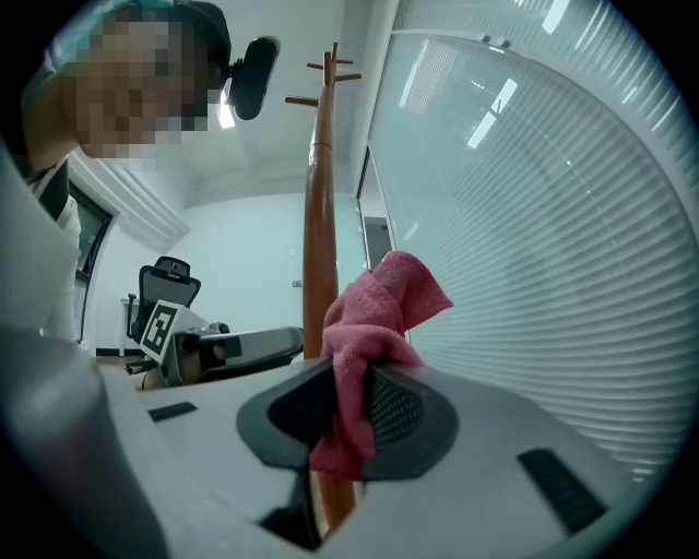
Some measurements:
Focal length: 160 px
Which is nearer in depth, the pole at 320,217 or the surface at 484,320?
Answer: The pole at 320,217.
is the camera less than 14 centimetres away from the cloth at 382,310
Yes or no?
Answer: Yes
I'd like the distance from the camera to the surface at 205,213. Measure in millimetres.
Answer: It's about 1598 millimetres away.
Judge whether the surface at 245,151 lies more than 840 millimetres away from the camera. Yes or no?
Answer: Yes
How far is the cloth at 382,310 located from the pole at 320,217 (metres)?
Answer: roughly 0.096 metres
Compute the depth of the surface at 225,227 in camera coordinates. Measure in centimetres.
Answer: The camera is 157.9 centimetres from the surface at 225,227.
